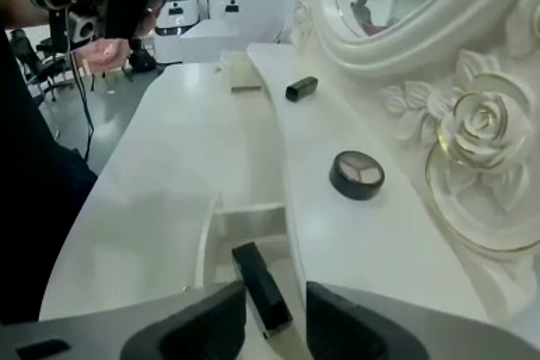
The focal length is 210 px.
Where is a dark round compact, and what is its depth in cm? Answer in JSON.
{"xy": [356, 174], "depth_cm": 18.0}
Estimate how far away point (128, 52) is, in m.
1.55
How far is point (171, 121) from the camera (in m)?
0.38
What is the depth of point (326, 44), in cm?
33.6
